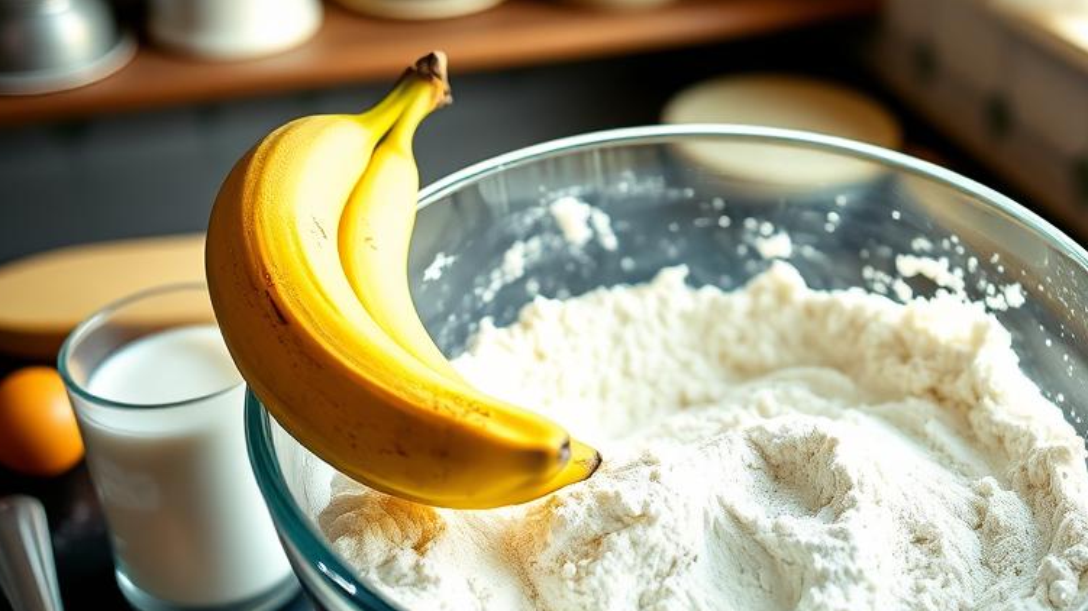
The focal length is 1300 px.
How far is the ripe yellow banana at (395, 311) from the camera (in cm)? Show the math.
Edge pixels: (418, 61), (581, 482)
Actual size ~ 23.9 cm
Apparent size = sqrt((581 - 418)**2 + (482 - 61)**2) = 451 px
Distance from the camera = focal length * actual size / apparent size = 1300 * 23.9 / 451 = 68.9 cm
